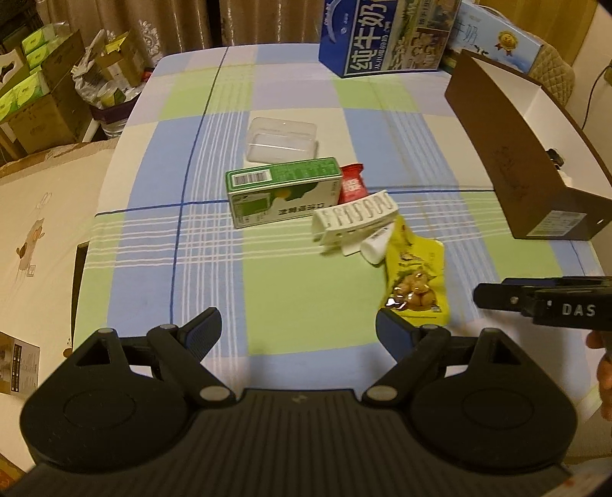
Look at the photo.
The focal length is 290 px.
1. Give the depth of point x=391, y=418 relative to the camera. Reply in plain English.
The camera is separated from point x=391, y=418 by 5.1 cm.
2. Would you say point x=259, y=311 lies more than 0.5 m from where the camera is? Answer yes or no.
No
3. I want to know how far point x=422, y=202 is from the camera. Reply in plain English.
The distance between the lens and point x=422, y=202 is 33.4 cm.
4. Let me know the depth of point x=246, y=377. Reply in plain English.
Along the camera's viewing axis, point x=246, y=377 is 22.5 cm out.
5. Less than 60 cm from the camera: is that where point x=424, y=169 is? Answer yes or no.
Yes
